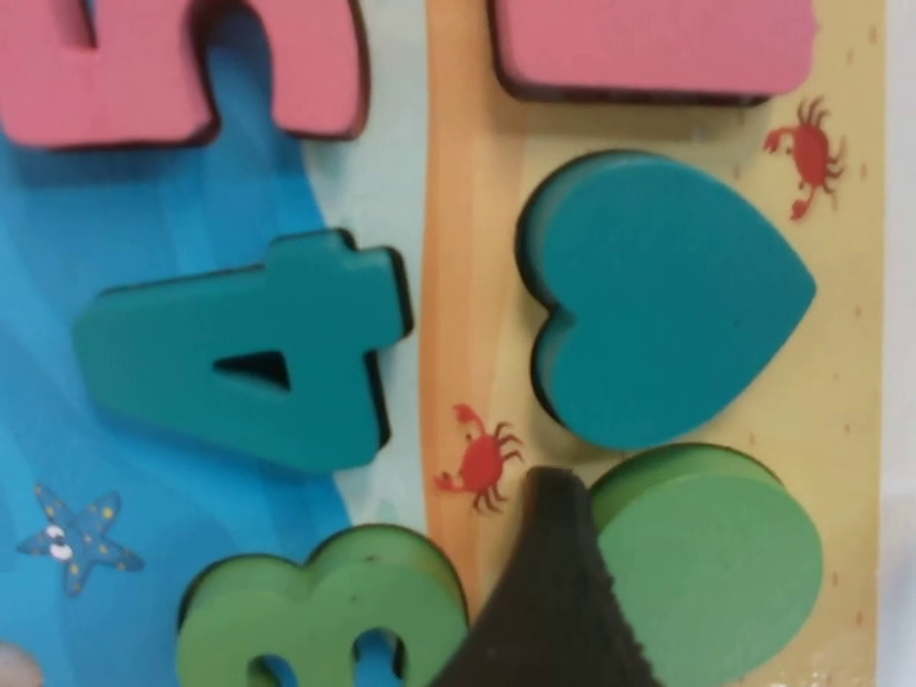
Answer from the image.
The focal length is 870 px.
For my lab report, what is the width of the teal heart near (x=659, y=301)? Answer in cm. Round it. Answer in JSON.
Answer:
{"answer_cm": 4}
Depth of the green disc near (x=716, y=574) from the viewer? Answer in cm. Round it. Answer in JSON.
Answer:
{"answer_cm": 12}
